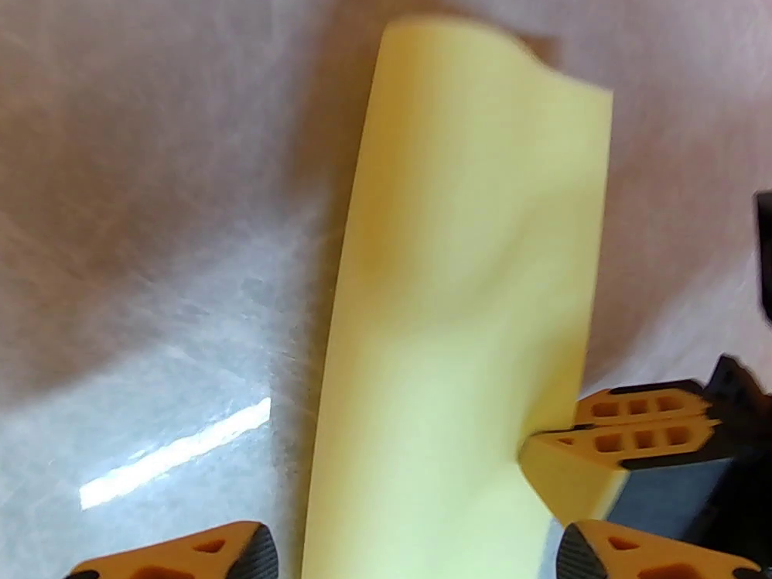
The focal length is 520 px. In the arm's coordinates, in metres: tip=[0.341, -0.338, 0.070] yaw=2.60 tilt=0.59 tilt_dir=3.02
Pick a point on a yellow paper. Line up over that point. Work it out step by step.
Yellow paper: pixel (466, 276)
Where the gripper would land: (261, 399)
Offset right in the image ≈ 0.047 m
Offset up in the image ≈ 0.036 m
Image right, in the arm's axes = (cos(yaw), sin(yaw)) = (cos(2.60), sin(2.60)) = (-0.857, 0.516)
Image up, in the arm's axes = (-sin(yaw), cos(yaw)) = (-0.516, -0.857)
Move = offset right × image right + offset up × image up = 0.047 × (-0.857, 0.516) + 0.036 × (-0.516, -0.857) = (-0.059, -0.007) m
New position = tip + move = (0.341, -0.338) + (-0.059, -0.007) = (0.282, -0.345) m
Length of the move = √((-0.059)² + (-0.007)²) = 0.059 m
Already lined up (within 0.02 m)? 0.059 ≥ 0.02, so no
